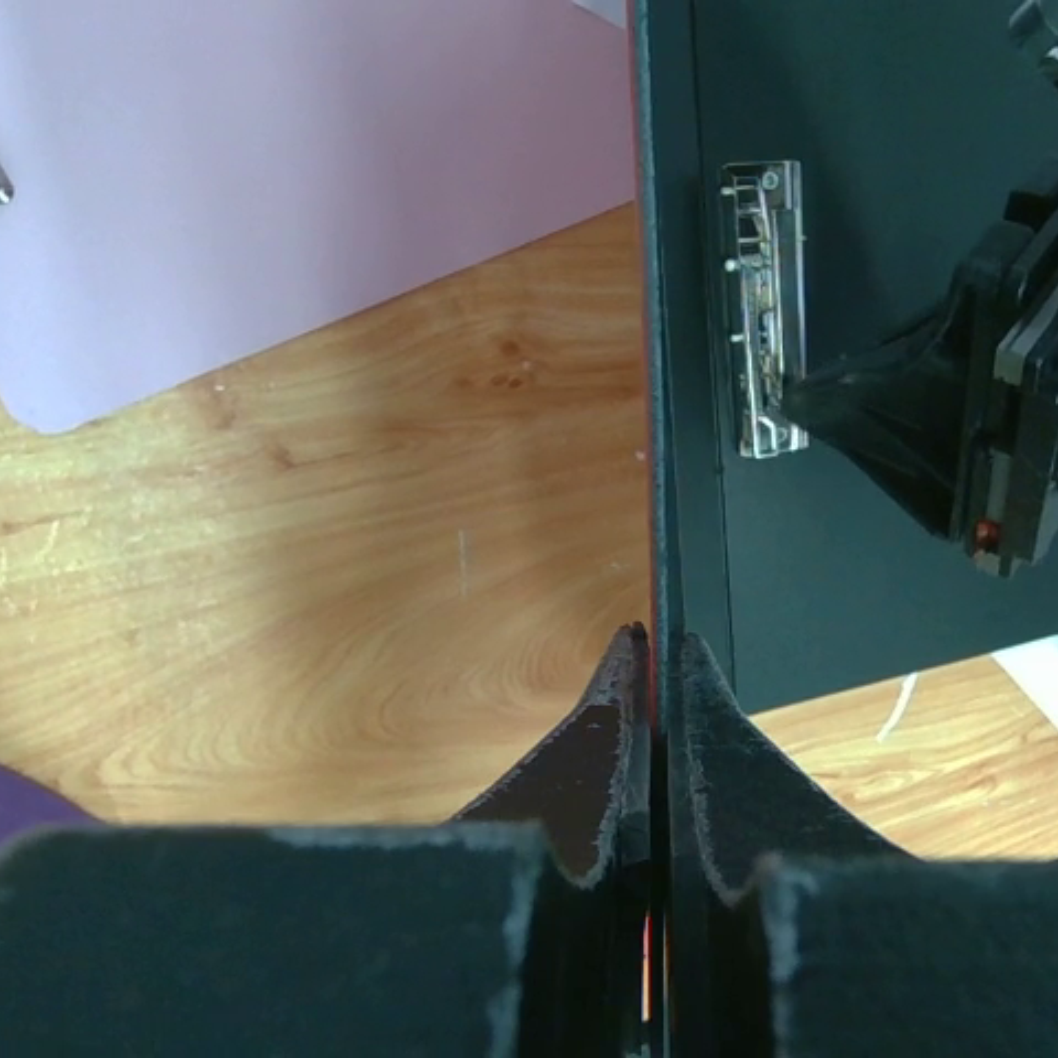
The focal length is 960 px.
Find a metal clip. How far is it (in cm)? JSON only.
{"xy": [759, 188], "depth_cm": 32.0}
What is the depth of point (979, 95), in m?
0.338
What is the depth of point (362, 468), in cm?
30.0
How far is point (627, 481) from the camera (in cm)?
33.3
